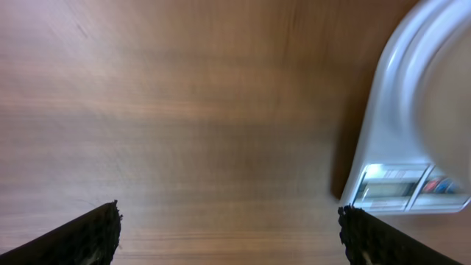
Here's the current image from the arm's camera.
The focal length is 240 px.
Is the white scale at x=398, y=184 on the gripper's right or left side?
Right
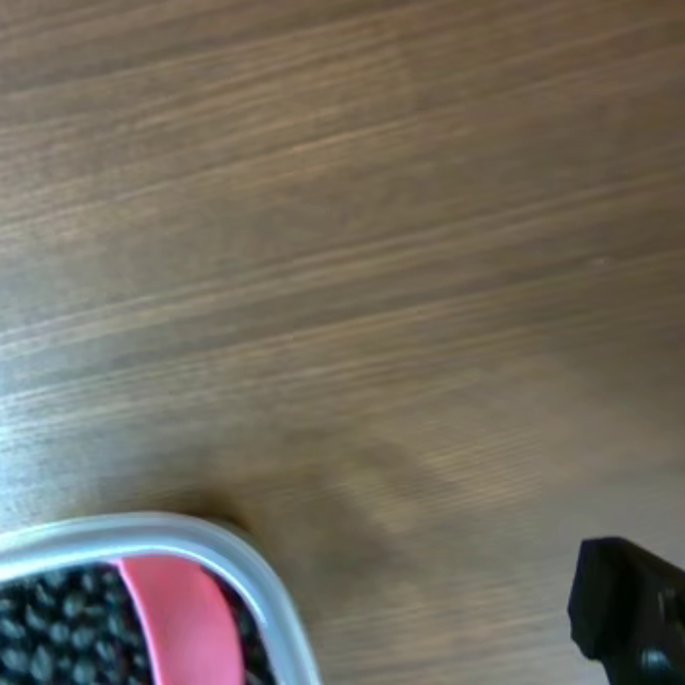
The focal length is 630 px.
Is the small pink plastic scoop on the gripper's right or left side?
Left
